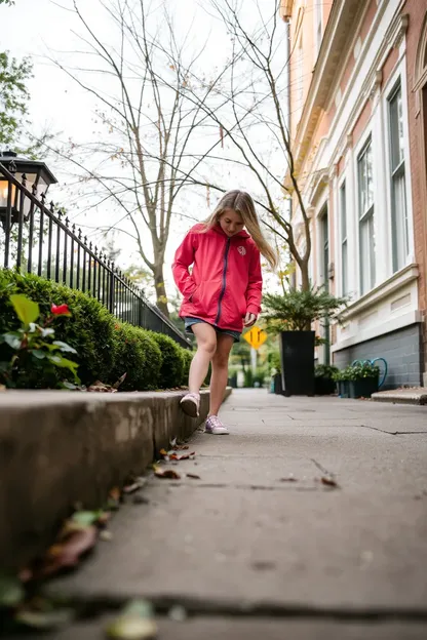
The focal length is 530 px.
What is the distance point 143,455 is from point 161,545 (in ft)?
2.80

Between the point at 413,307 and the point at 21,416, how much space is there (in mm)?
6904

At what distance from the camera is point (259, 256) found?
419 cm

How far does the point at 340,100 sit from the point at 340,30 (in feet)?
5.63

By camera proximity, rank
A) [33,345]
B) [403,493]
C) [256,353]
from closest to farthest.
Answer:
[403,493], [33,345], [256,353]

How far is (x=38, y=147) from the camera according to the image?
11586mm

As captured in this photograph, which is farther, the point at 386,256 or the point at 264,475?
the point at 386,256

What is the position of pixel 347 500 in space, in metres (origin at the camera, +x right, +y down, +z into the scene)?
(0.44, 0.59, 1.71)

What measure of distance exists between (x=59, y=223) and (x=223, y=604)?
2.90 meters

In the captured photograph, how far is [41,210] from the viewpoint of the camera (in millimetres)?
3223

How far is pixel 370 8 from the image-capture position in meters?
9.84

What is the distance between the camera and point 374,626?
3.06ft

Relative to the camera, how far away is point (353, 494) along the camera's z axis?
1780mm

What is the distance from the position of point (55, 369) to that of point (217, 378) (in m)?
1.60

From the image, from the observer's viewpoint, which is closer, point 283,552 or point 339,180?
point 283,552

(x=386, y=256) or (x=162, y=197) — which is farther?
(x=162, y=197)

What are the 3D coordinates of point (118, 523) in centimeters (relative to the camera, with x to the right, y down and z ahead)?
(-26, 56, 144)

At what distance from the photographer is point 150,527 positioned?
4.66ft

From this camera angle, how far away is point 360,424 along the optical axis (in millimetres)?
4363

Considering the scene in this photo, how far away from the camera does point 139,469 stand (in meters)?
2.04

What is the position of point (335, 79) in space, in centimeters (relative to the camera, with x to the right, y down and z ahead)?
(304, -602, 1314)

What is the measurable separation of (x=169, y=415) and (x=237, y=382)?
50.8 metres

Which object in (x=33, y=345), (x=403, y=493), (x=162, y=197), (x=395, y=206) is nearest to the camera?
(x=403, y=493)
